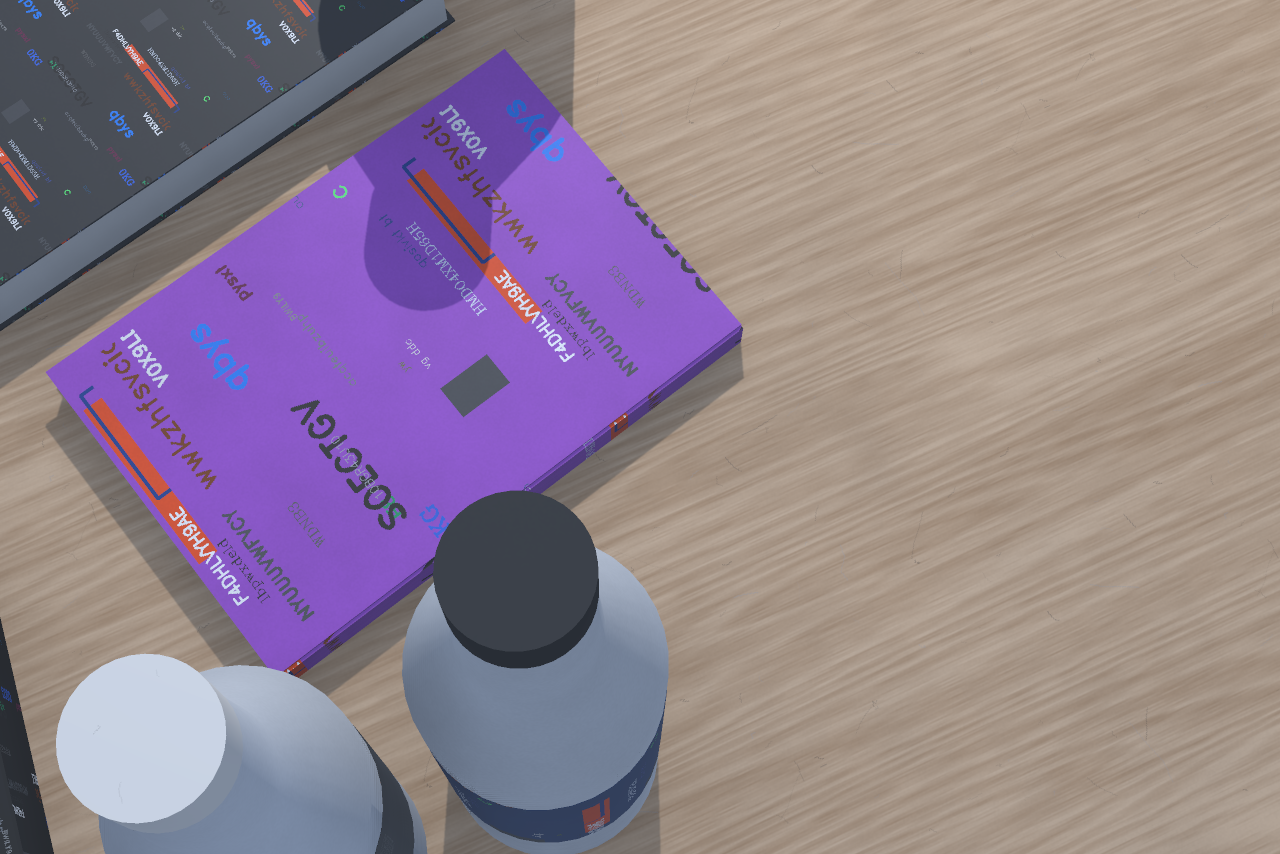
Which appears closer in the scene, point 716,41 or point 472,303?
point 472,303

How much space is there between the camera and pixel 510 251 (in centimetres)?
62.5

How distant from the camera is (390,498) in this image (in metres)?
0.602

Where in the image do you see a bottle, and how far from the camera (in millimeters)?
[537, 676], 396 millimeters

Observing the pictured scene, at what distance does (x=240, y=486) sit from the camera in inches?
23.72

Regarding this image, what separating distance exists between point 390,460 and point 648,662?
0.583 ft

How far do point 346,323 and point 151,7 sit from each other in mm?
117

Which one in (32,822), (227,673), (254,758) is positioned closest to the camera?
(254,758)

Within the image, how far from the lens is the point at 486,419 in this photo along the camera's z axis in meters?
0.609

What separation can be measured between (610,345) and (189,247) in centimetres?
13.7

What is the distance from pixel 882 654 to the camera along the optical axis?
0.604 meters

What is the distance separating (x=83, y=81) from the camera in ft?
2.056

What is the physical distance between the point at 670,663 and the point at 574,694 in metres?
0.182

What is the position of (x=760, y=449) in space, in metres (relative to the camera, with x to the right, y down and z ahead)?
(0.036, 0.007, 0.622)

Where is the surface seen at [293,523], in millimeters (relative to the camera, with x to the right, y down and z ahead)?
(-101, 28, 599)

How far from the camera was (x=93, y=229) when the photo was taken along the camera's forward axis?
620mm

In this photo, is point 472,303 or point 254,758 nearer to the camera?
point 254,758

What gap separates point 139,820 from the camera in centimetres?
36.0
